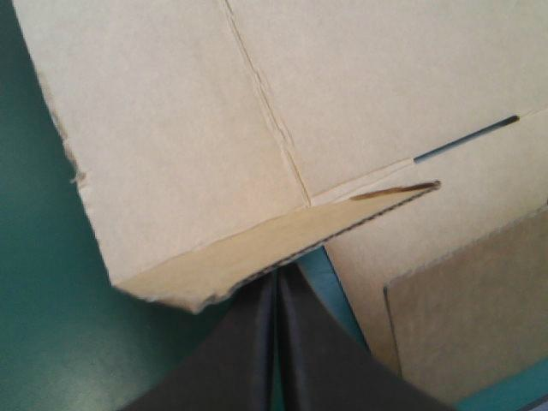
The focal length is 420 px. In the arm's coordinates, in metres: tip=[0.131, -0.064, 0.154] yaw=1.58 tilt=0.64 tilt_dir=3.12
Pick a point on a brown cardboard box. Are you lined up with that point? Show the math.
Brown cardboard box: pixel (223, 124)
Going straight down, the gripper lands at: (272, 298)
Error right in the picture ≈ -0.022 m
Error up in the picture ≈ 0.085 m
Picture right, in the arm's axes = (cos(yaw), sin(yaw)) = (cos(1.58), sin(1.58)) = (-0.009, 1.000)
Picture up, in the arm's axes = (-sin(yaw), cos(yaw)) = (-1.000, -0.009)
Move = error right · picture right + error up · picture up = -0.022 · (-0.009, 1.000) + 0.085 · (-1.000, -0.009) = (-0.085, -0.023) m
New position = tip + move = (0.131, -0.064) + (-0.085, -0.023) = (0.046, -0.087) m
Distance to move = √((-0.085)² + (-0.023)²) = 0.088 m
Lined up (within 0.02 m)? 0.088 ≥ 0.02, so no
